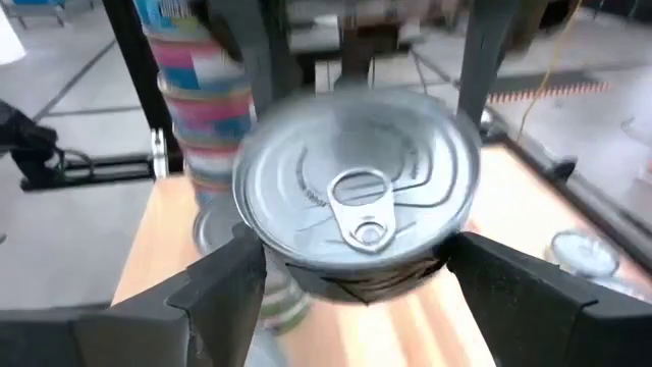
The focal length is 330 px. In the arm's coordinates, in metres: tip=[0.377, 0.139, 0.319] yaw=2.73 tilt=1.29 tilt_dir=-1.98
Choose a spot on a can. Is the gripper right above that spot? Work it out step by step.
Can: at (357, 171)
Going straight down, the gripper lands at: (362, 241)
Gap right in the picture ≈ -0.002 m
Gap up in the picture ≈ 0.011 m
Picture right, in the arm's axes = (cos(yaw), sin(yaw)) = (cos(2.73), sin(2.73)) = (-0.916, 0.400)
Picture up, in the arm's axes = (-sin(yaw), cos(yaw)) = (-0.400, -0.916)
Move = gap right × picture right + gap up × picture up = -0.002 × (-0.916, 0.400) + 0.011 × (-0.400, -0.916) = (-0.003, -0.011) m
Goal = tip + move = (0.377, 0.139) + (-0.003, -0.011) = (0.374, 0.128) m
Length of the move = √((-0.003)² + (-0.011)²) = 0.011 m
Lined up (within 0.02 m)? 0.011 < 0.02, so yes
